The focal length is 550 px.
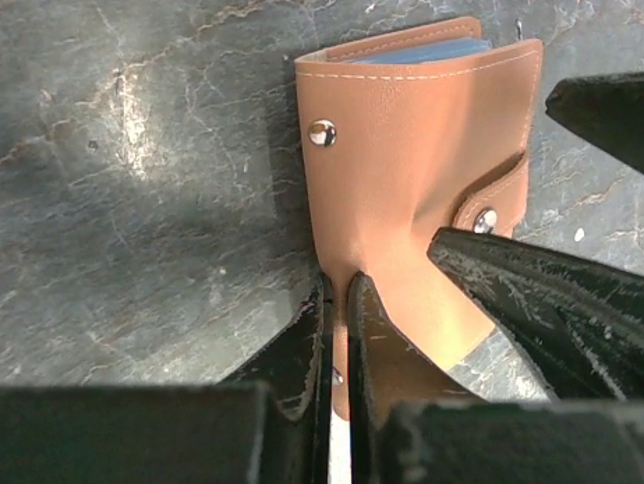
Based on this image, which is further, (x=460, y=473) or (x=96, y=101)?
(x=96, y=101)

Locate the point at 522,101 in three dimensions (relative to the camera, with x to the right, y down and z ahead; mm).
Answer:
(59, -42, 158)

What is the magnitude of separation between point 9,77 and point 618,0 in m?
0.22

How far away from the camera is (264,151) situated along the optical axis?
5.49 inches

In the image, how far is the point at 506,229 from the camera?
0.17 metres

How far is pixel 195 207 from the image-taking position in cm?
13.4

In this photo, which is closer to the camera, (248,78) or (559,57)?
(248,78)

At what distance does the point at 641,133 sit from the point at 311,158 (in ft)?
0.32

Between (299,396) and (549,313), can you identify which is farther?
(549,313)

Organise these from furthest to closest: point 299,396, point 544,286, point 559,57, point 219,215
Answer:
1. point 559,57
2. point 219,215
3. point 544,286
4. point 299,396

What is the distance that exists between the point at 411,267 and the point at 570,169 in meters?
0.11

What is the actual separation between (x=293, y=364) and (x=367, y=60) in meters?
0.09

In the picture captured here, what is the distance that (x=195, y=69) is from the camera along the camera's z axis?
0.405ft

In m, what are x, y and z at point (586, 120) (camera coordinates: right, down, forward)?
(0.080, -0.037, 0.160)

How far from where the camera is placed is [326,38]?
0.458ft

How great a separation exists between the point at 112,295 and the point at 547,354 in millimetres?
104

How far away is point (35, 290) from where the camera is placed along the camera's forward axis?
119mm

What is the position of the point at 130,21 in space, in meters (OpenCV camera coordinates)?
(-0.040, -0.046, 0.113)

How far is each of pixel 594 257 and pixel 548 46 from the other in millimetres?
113

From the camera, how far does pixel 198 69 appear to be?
0.12 m

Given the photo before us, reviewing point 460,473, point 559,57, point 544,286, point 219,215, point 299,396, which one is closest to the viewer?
point 460,473

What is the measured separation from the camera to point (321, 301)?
0.12m

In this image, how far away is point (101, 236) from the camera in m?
0.12
